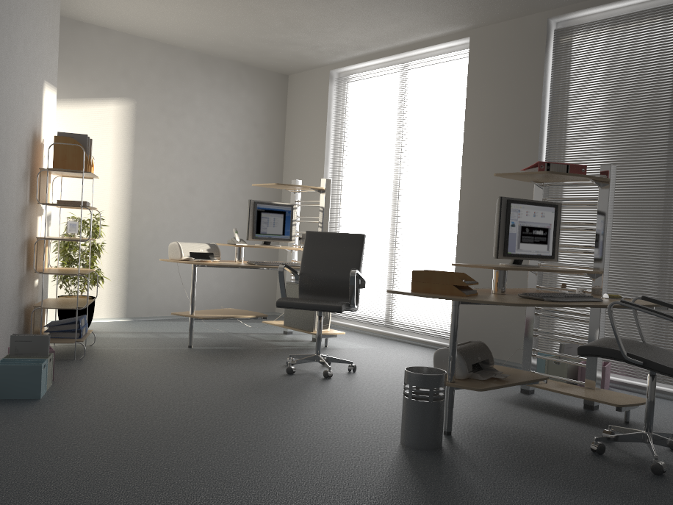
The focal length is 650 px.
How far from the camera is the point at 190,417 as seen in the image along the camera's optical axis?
346 cm

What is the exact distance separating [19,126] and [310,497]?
128 inches

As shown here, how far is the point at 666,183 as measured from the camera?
4729 millimetres

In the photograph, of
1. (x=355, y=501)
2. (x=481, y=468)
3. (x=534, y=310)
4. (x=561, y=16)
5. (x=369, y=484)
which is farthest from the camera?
(x=561, y=16)

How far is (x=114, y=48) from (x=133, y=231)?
1.87 meters

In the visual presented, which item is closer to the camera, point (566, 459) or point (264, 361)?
point (566, 459)

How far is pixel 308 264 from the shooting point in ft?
16.7

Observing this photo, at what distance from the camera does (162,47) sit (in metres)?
7.04

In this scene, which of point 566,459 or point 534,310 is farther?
point 534,310

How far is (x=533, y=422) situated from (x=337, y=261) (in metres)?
1.95

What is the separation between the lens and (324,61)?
291 inches

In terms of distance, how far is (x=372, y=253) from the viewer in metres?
7.01

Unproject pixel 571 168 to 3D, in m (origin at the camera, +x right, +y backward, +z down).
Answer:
(1.46, -4.04, -0.52)

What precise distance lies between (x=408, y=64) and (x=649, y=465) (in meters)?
4.71

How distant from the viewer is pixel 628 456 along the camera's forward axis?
3230 mm

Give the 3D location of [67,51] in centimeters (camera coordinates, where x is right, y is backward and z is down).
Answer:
(-263, -640, -196)

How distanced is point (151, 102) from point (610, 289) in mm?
4916

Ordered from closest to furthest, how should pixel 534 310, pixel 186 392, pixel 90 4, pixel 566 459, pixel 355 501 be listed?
pixel 355 501
pixel 566 459
pixel 186 392
pixel 534 310
pixel 90 4

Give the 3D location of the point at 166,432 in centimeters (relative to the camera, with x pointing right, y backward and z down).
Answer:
(-83, -318, 88)

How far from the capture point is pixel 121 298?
6.89 meters

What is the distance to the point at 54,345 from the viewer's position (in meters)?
5.27

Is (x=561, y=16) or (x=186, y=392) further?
(x=561, y=16)

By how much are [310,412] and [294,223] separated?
2.87 meters
